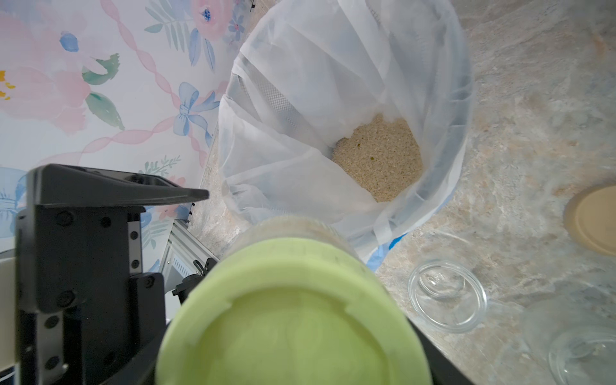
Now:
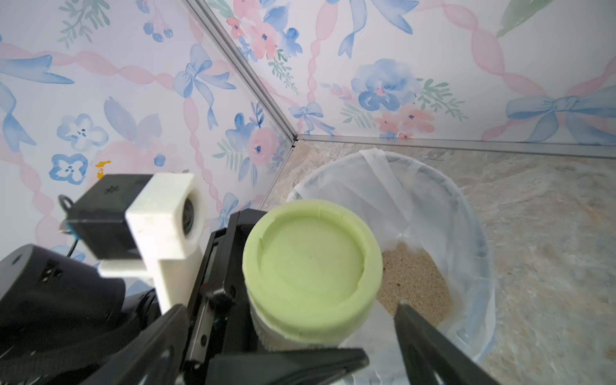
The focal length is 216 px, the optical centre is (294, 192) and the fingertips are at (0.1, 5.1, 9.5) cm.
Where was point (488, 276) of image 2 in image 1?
[463, 123]
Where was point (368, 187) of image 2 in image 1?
[333, 32]
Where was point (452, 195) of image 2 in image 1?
[441, 17]
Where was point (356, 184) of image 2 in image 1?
[317, 29]
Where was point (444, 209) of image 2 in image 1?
[428, 48]
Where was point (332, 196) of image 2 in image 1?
[290, 56]
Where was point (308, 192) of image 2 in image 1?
[257, 54]
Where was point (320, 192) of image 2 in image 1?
[272, 51]
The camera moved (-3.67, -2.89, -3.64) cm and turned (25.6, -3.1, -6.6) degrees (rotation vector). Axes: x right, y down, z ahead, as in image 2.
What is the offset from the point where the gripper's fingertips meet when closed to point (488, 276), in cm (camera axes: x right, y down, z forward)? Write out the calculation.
In image 1: (463, 123)
Lens distortion: small, but non-square pixels can throw off triangulation
Depth by eye ≈ 17.0 cm
Right of the camera ≈ 15.3 cm
Down from the camera ≈ 6.2 cm
Offset = (right, down, depth) − fingertips = (15.3, 6.2, 17.0) − (0.1, 5.1, 9.5) = (15.2, 1.1, 7.5) cm
Between the fingers? no
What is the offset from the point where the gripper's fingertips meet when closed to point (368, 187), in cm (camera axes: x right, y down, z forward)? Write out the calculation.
In image 1: (333, 32)
Lens distortion: small, but non-square pixels can throw off triangulation
Depth by eye ≈ 29.6 cm
Right of the camera = (x − centre x) × depth ÷ focal length = (368 − 294) × 29.6 ÷ 216 = 10.1 cm
Down from the camera = (y − centre y) × depth ÷ focal length = (187 − 192) × 29.6 ÷ 216 = -0.7 cm
Offset = (right, down, depth) − fingertips = (10.1, -0.7, 29.6) − (0.1, 5.1, 9.5) = (10.0, -5.8, 20.1) cm
Between the fingers? no
